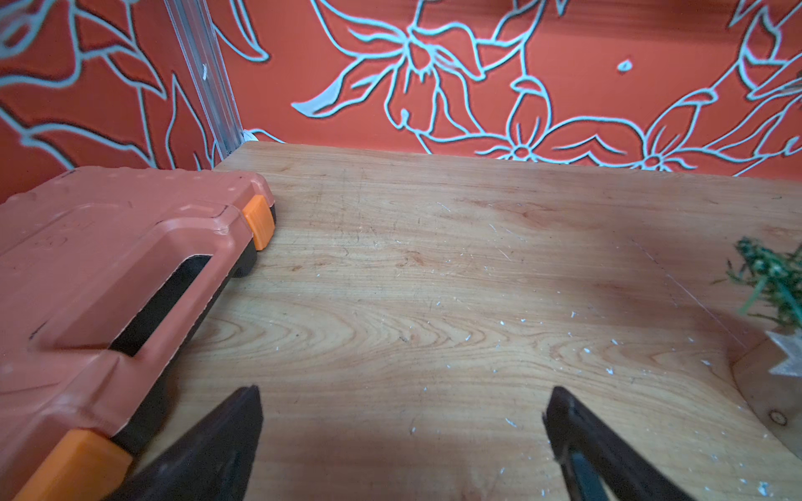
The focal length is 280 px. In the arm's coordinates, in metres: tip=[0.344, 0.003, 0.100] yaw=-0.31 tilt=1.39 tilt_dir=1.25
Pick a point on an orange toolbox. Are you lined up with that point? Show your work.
Orange toolbox: at (108, 269)
Spot straight below the gripper: (398, 486)
Gap right in the image: about -0.184 m
Gap up in the image: about 0.087 m
Image right, in the arm's axes = (cos(yaw), sin(yaw)) = (cos(-0.31), sin(-0.31)) = (0.952, -0.305)
Image up, in the arm's axes = (-sin(yaw), cos(yaw)) = (0.305, 0.952)
Move = gap right * image right + gap up * image up = -0.184 * (0.952, -0.305) + 0.087 * (0.305, 0.952) = (-0.149, 0.139) m
Target = tip + move = (0.344, 0.003) + (-0.149, 0.139) = (0.195, 0.142) m
Length of the move = sqrt((-0.149)^2 + 0.139^2) = 0.204 m
Lined up (within 0.02 m)? 0.204 >= 0.02, so no
